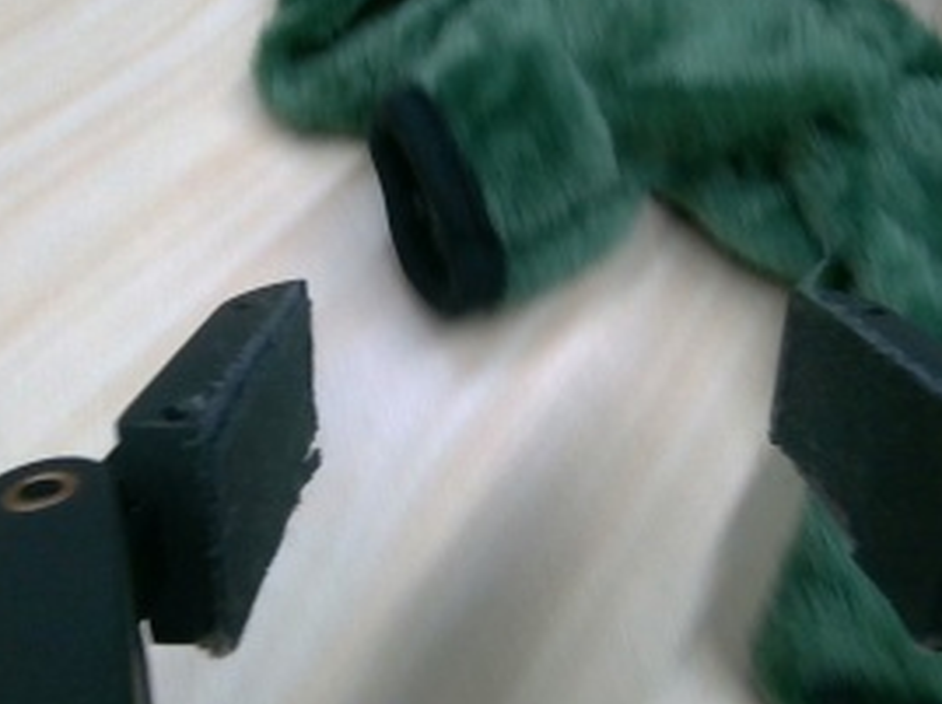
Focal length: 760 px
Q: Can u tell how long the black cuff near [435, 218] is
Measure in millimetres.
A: 46
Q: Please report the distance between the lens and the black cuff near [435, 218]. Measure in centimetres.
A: 15.0
